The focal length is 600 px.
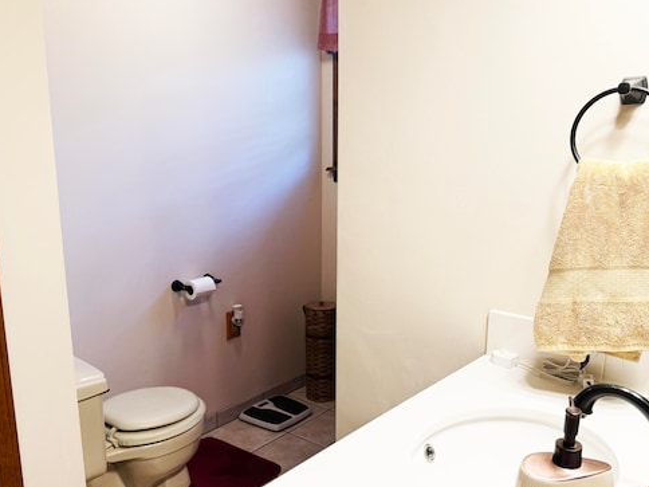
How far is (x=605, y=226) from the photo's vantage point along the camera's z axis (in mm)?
1178

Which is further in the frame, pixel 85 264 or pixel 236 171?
pixel 236 171

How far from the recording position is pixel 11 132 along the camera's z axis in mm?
1307

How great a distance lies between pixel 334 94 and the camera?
334 centimetres

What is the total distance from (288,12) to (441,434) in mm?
2514

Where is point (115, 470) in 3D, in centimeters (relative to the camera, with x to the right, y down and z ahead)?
(-74, 81, 212)

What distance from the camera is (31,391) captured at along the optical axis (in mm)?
1403

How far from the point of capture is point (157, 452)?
212 centimetres

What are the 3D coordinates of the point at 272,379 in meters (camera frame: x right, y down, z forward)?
(-0.29, 0.76, 3.36)

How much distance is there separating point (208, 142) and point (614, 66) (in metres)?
1.91

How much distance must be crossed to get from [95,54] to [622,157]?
192 cm

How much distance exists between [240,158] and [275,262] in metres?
0.60

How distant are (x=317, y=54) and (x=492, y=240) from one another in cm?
216

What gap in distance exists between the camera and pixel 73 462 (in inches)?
58.9

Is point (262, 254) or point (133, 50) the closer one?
point (133, 50)

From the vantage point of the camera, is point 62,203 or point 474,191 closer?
point 474,191

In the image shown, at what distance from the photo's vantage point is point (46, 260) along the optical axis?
1.39 m

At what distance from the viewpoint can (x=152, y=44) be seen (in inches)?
99.4

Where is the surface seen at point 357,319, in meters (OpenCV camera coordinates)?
(0.10, 0.22, 1.75)

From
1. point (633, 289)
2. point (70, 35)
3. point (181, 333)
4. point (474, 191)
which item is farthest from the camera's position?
point (181, 333)

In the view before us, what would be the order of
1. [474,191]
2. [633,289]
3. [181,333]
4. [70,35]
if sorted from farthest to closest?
[181,333]
[70,35]
[474,191]
[633,289]

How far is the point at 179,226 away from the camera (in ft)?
8.89

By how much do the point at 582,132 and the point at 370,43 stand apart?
1.96 feet
